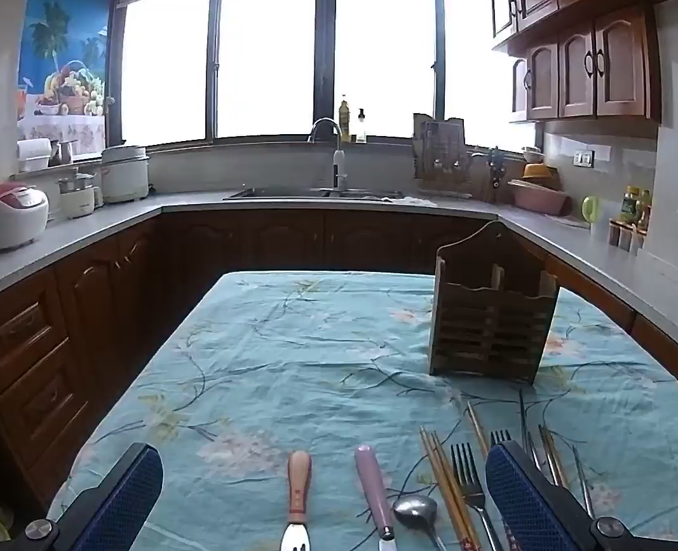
Q: If you measured from the camera, would the surface at [520, 191] or the surface at [622, 119] be closer?
A: The surface at [622, 119], I think.
Q: What's the camera's distance to the surface at [569, 165]? (in feet) Roughly is fine.
A: About 6 ft from the camera.
Q: If I'm looking through this camera, how far away is the surface at [176, 182]? (in feet) Roughly is fine.
A: 7 ft, roughly.
Q: how much further is the surface at [470, 170] than the surface at [6, 196] from the cam
(in feet) Roughly is fine.
A: The gap is 3 ft.
